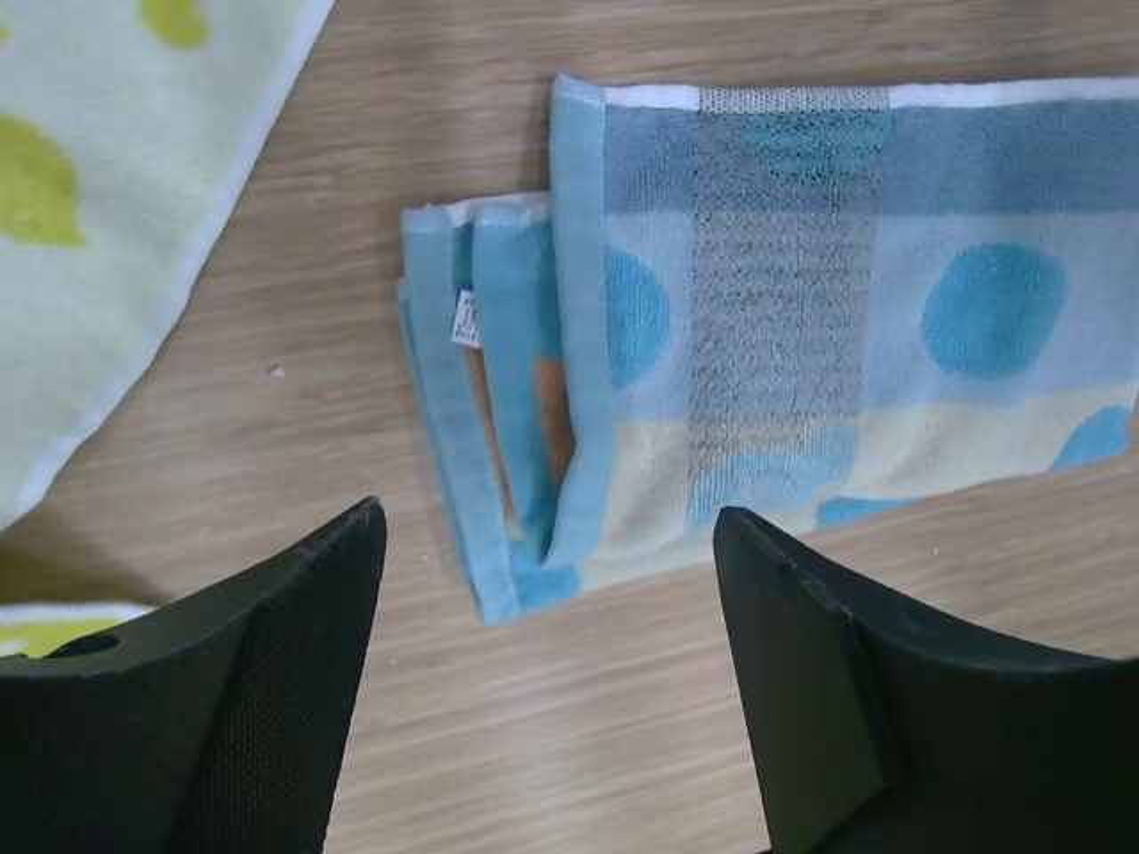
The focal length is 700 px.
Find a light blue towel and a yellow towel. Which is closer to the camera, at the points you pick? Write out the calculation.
Light blue towel: at (848, 303), depth ≈ 21.9 cm
Yellow towel: at (139, 105), depth ≈ 17.2 cm
Compare the depths: 17.2 < 21.9
Closer to the camera: yellow towel
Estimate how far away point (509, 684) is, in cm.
26.2
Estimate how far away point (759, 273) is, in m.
0.209
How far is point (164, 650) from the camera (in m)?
0.070
